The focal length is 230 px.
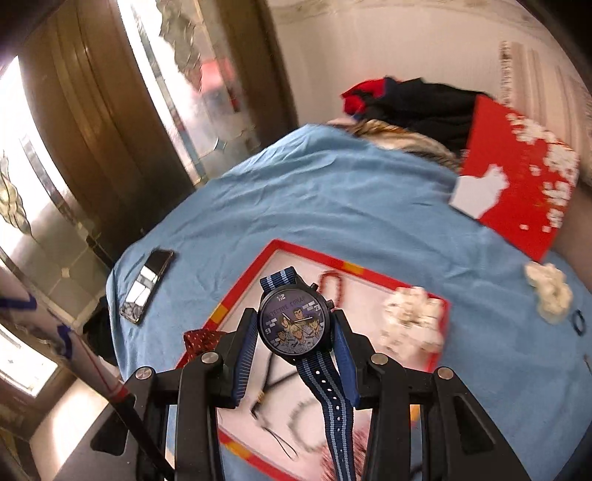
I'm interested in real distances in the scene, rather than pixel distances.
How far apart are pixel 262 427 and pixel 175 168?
844 millimetres

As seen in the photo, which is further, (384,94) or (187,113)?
(187,113)

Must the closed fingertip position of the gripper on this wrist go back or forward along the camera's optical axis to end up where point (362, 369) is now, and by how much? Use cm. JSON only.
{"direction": "back", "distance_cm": 5.7}

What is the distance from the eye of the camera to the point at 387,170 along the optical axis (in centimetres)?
43.1

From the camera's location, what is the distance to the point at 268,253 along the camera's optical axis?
0.33 m

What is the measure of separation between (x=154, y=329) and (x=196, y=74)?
82.4 centimetres

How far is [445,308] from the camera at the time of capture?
219 millimetres

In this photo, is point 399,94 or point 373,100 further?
point 373,100

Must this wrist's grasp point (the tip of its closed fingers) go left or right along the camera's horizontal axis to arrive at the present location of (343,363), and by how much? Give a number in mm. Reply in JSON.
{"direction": "right", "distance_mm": 20}

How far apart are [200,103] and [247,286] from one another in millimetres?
753

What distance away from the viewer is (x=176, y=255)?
39.3 cm

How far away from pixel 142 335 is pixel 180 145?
686mm

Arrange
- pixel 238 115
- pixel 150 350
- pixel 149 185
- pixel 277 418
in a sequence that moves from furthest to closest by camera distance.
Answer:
pixel 238 115 > pixel 149 185 > pixel 150 350 > pixel 277 418

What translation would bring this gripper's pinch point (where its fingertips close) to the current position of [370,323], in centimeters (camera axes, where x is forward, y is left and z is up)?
(12.2, -9.2, -4.3)

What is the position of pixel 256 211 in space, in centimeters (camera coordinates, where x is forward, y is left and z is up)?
(42.6, 6.9, 8.6)

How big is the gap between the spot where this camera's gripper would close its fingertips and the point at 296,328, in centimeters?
2.1

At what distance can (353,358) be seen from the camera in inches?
3.12

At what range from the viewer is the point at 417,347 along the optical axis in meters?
0.18

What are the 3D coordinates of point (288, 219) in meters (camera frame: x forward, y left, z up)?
(0.395, 0.007, 0.064)

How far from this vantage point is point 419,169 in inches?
16.06

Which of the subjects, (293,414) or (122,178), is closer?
(293,414)

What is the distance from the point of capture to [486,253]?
275 mm

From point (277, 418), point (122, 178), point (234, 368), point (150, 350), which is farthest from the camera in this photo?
point (122, 178)

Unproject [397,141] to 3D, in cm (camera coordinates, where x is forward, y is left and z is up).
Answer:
(47.1, -26.0, 28.6)

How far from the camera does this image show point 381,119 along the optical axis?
516 mm

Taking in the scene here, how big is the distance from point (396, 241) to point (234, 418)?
0.33 m

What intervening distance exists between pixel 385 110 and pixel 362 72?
30.3 cm
